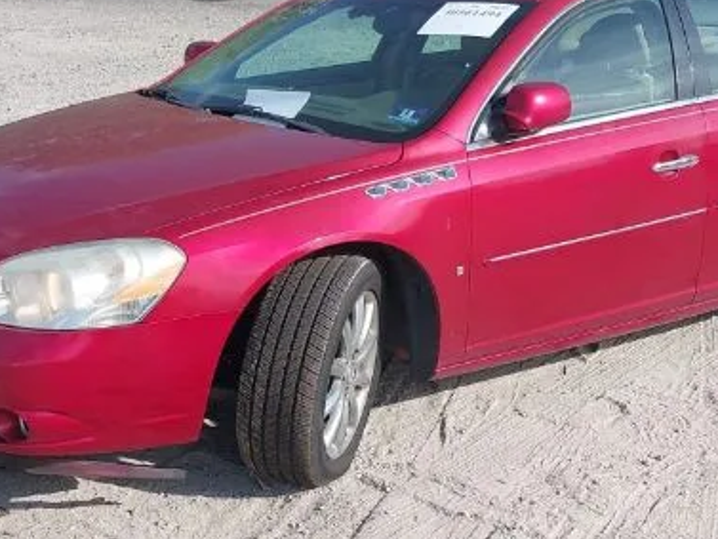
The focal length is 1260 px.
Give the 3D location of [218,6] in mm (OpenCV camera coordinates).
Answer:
(-2307, -4308, 20283)

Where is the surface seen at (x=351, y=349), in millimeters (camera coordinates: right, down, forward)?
(-25, 237, 3769)

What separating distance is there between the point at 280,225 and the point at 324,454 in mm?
694

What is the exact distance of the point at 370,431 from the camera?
426 centimetres

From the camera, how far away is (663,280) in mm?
4575

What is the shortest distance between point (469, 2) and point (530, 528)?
1.90 m

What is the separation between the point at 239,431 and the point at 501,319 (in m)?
1.01

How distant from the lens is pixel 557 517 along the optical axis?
376cm

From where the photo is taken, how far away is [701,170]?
4.56 meters

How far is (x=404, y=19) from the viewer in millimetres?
4615

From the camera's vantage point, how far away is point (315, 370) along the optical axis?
352cm

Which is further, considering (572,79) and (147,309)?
(572,79)

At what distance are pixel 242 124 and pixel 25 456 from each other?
1.39 m

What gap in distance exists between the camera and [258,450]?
3596mm

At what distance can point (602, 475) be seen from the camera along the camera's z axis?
4.05 m

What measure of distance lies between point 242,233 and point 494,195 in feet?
3.01

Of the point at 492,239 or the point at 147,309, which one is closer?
the point at 147,309

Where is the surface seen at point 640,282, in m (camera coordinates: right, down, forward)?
(0.98, 0.04, 4.50)

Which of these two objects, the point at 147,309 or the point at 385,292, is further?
the point at 385,292

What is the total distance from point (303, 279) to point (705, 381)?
76.3 inches

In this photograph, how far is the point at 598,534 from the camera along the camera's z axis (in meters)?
3.68
